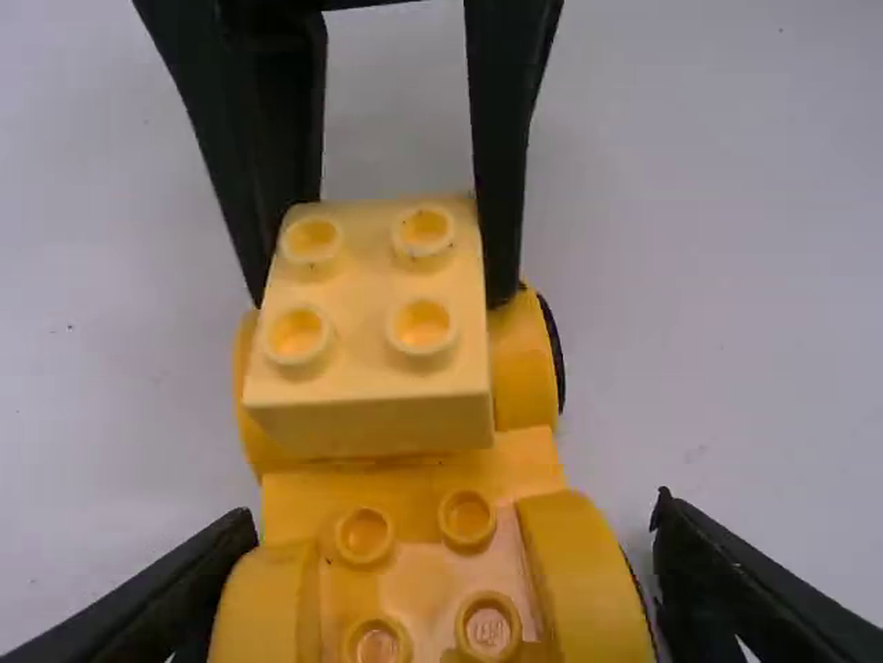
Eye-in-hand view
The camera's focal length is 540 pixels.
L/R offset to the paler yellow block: Left by 0.5 inches.
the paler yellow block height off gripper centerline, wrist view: Up by 1.6 inches.
